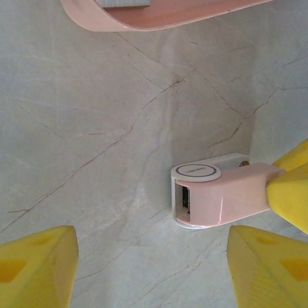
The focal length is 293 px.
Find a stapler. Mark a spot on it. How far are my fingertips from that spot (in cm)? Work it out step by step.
Where the fingertips would meet: pixel (152, 240), depth: about 9.3 cm
Stapler: pixel (221, 198), depth: about 14.0 cm
Forward = object depth - fingertip depth = 14.0 - 9.3 = 4.7 cm
Right of the fingertips: about 3.3 cm
Down from the fingertips: about -0.3 cm
Straight-line distance = sqrt(forward^2 + right^2 + down^2) = sqrt(4.7^2 + 3.3^2 + (-0.3)^2) = 5.8 cm
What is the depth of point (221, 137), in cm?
17.7
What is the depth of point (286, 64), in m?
0.199
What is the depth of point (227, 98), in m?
0.176
